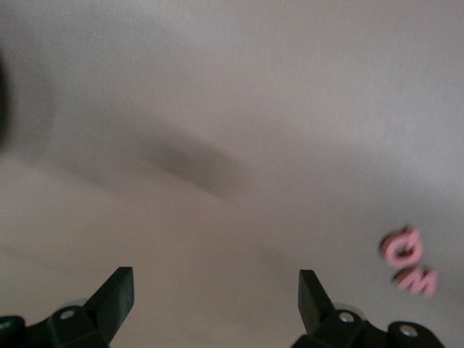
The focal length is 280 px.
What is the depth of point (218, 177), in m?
0.25
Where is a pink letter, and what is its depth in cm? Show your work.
Location: (402, 248)
Edge pixels: (384, 256), (421, 242)
Size in pixels = √((421 − 384)² + (256 − 242)²) = 40 px
Actual size ≈ 3.4 cm
Depth = focal length × actual size / size in pixels = 280 × 3.4 / 40 = 23.8 cm
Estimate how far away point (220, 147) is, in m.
0.24
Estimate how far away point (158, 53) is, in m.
0.22
